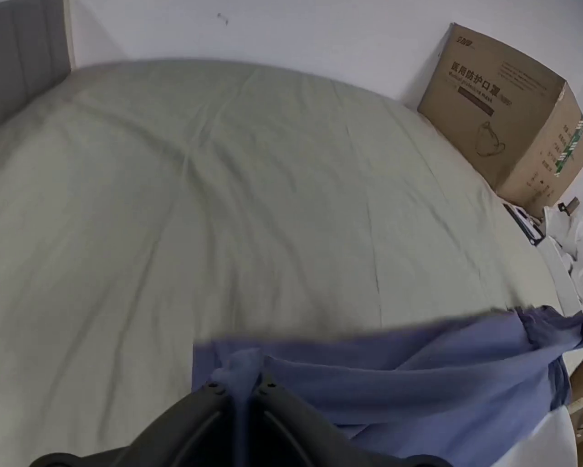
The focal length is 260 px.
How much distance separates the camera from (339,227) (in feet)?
1.048

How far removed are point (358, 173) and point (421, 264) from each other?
18.2 cm

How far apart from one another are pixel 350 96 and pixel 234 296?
81.0 centimetres

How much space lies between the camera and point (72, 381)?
0.122 meters

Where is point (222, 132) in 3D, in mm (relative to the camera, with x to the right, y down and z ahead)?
(-109, -169, 401)

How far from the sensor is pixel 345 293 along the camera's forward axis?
0.257 metres

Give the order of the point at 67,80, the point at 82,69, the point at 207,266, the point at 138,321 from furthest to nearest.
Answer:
the point at 82,69 > the point at 67,80 > the point at 207,266 > the point at 138,321

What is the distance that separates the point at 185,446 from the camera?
0.048 m

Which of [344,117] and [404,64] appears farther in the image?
[404,64]

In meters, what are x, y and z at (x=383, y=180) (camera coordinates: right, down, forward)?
(0.164, -0.093, 0.439)

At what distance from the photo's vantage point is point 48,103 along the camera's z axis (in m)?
0.395

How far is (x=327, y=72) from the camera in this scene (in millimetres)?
937

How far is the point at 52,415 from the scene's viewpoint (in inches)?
3.82

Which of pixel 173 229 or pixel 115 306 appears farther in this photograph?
pixel 173 229

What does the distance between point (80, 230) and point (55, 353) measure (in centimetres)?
13.5

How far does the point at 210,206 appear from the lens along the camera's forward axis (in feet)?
0.924

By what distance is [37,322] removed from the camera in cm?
13.6

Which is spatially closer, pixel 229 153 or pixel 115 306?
pixel 115 306

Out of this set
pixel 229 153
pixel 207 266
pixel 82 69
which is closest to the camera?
pixel 207 266

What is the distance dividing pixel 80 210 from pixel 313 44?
99.5 centimetres

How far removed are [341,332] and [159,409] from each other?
0.550 feet

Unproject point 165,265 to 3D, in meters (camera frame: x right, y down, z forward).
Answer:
(-0.115, 0.028, 0.216)

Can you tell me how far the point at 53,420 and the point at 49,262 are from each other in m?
0.153
